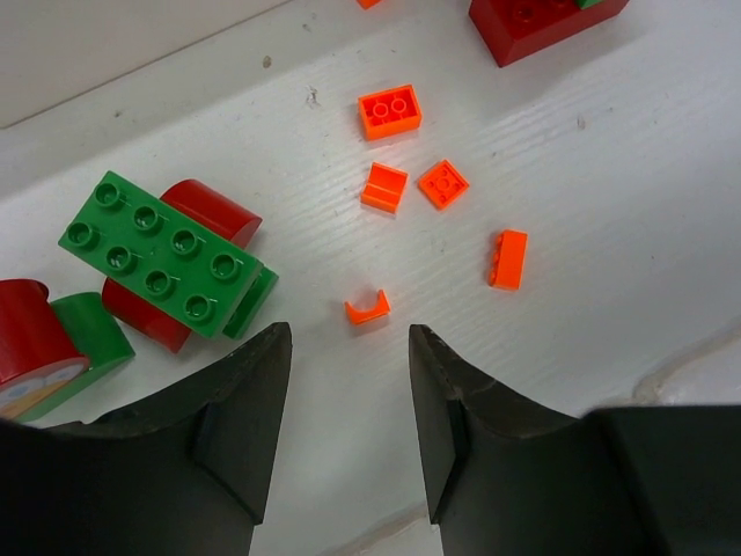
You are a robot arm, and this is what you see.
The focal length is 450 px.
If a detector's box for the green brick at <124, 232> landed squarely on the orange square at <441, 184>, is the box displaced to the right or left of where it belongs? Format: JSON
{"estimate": "right"}
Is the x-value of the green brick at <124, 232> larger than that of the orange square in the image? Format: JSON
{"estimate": "no"}
